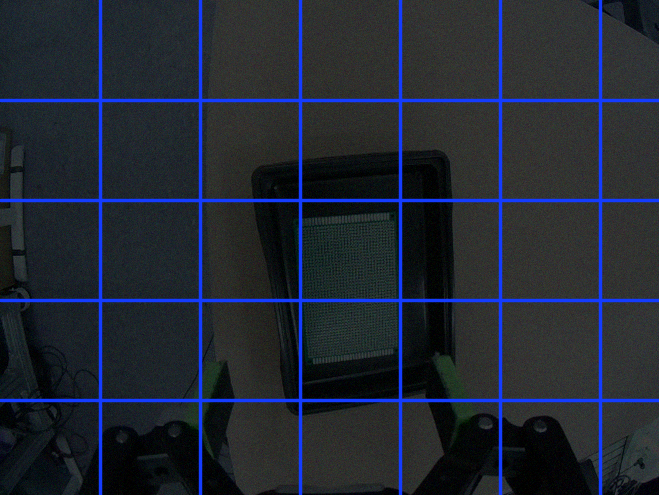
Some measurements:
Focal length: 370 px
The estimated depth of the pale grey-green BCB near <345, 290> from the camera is 28.7 cm.
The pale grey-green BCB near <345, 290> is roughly 7.8 cm across.
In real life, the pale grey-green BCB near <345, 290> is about 11.8 cm long.
